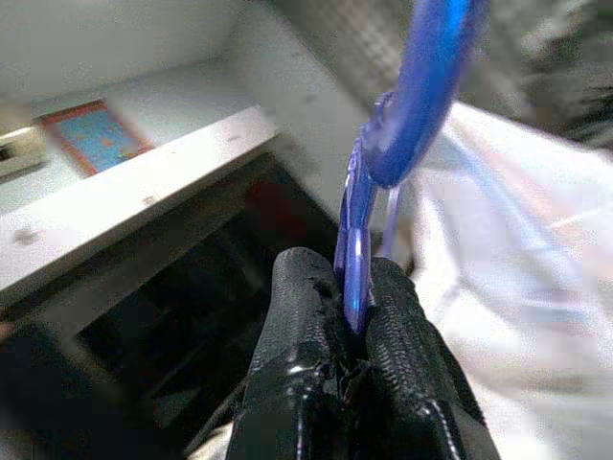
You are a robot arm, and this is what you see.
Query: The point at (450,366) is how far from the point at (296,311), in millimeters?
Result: 26 mm
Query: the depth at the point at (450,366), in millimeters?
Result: 61 mm
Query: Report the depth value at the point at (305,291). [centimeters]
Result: 7.0 cm
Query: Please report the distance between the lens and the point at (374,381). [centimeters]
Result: 6.2 cm
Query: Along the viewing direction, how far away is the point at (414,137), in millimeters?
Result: 54 mm
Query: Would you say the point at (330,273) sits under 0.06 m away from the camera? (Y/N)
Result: N
